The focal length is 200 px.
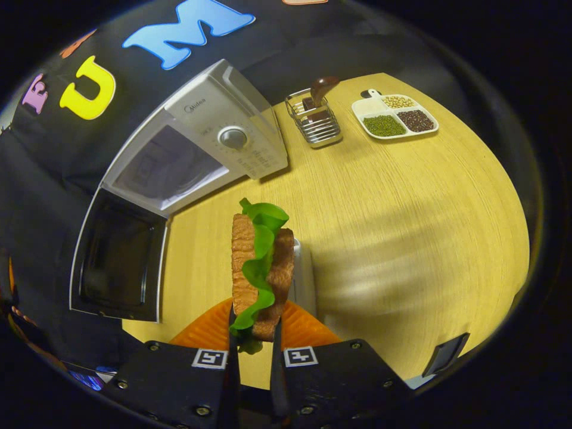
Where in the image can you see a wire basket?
(318,122)

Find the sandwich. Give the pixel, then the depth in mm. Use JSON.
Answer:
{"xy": [261, 271], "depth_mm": 99}

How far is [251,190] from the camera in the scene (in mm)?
386

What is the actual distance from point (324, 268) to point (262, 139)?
233 millimetres

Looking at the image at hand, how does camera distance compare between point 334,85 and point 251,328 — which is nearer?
point 251,328

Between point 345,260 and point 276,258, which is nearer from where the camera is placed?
point 276,258

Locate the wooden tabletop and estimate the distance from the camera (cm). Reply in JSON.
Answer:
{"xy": [407, 226], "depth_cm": 21.8}

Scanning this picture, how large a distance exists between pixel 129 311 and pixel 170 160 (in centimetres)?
40.4

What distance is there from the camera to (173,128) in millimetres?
247

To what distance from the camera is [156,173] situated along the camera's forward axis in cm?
35.4

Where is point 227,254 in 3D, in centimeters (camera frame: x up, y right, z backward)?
(-8.7, -11.0, -34.4)

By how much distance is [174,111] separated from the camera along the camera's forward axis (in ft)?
0.62

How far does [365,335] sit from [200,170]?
0.47 meters

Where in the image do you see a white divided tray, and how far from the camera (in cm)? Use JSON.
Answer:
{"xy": [395, 116], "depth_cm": 27.9}

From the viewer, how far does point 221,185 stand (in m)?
0.41

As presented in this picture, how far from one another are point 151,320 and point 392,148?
2.110 feet

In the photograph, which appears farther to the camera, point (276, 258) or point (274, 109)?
point (274, 109)

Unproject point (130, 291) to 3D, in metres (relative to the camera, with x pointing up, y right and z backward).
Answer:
(-0.204, -0.349, -0.296)

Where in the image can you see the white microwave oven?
(205,143)

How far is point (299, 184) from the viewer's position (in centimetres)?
33.5

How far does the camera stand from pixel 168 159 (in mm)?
334

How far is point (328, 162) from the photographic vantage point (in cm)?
32.4
